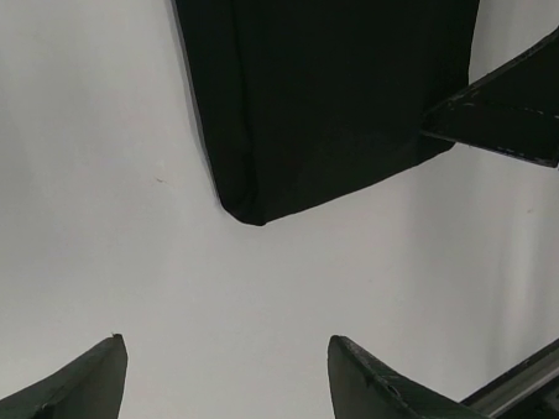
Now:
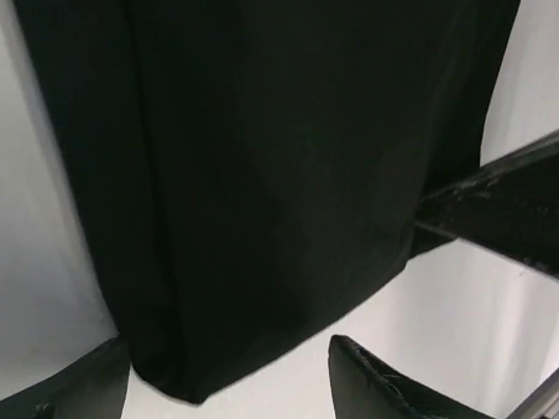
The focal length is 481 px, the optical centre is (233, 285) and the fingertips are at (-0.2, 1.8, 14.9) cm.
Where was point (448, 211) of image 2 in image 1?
[444, 120]
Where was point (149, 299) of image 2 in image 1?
[231, 146]
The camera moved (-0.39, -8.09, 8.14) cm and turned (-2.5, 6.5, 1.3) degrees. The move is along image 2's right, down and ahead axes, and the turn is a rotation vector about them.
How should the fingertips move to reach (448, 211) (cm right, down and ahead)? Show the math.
In image 1: (444, 120)
Lens distortion: small
Without the rotation = (444, 120) rotated by (2.5, -6.5, -1.3) degrees = (381, 100)
Disparity in y = 100 - 211 = -111 px
Pixels from centre = 100 - 285 = -185 px
Depth = (focal length * move down - pixels from centre * move ahead) / disparity = (481 * (-8.09) - (-185) * 8.14) / (-111) = (-3891.29 - (-1505.9)) / (-111) = -2385.39 / (-111) = 21.5 cm
Right of the camera = (x - centre x) * depth / focal length = (448 - 233) * 21.5 / 481 = 9.6 cm
Down from the camera = (y - centre y) * depth / focal length = (211 - 285) * 21.5 / 481 = -3.3 cm
Offset = (right, down, depth) - fingertips = (9.6, -3.3, 21.5) - (-0.2, 1.8, 14.9) = (9.8, -5.1, 6.6) cm
Between the fingers? no
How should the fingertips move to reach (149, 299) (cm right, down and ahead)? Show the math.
In image 1: (231, 146)
Lens distortion: small
Without the rotation = (231, 146) rotated by (2.5, -6.5, -1.3) degrees = (172, 123)
Disparity in y = 123 - 299 = -176 px
Pixels from centre = 123 - 285 = -162 px
Depth = (focal length * move down - pixels from centre * move ahead) / disparity = (481 * (-8.09) - (-162) * 8.14) / (-176) = (-3891.29 - (-1318.68)) / (-176) = -2572.61 / (-176) = 14.6 cm
Right of the camera = (x - centre x) * depth / focal length = (149 - 233) * 14.6 / 481 = -2.5 cm
Down from the camera = (y - centre y) * depth / focal length = (299 - 285) * 14.6 / 481 = 0.4 cm
Offset = (right, down, depth) - fingertips = (-2.5, 0.4, 14.6) - (-0.2, 1.8, 14.9) = (-2.3, -1.4, -0.3) cm
Between the fingers? maybe
